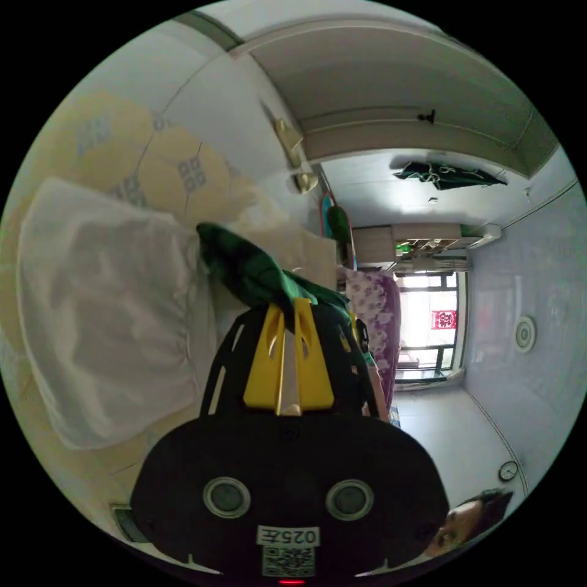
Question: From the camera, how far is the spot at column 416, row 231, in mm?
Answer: 2760 millimetres

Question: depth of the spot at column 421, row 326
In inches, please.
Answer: 166.7 inches

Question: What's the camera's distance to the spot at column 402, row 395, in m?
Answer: 3.761 metres

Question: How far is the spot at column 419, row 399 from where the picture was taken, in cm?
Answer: 341.5 centimetres

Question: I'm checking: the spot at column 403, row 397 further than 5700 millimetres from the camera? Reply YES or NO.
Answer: NO

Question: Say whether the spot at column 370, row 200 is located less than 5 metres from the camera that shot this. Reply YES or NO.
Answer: YES

